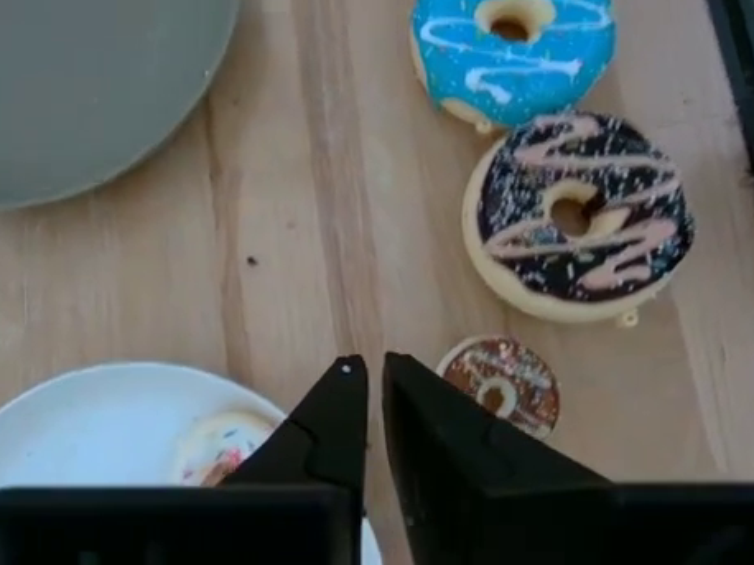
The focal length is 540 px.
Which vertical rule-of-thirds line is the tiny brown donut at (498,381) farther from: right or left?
left
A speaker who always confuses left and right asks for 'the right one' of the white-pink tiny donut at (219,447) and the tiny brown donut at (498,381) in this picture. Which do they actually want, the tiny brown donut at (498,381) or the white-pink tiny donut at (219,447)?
the white-pink tiny donut
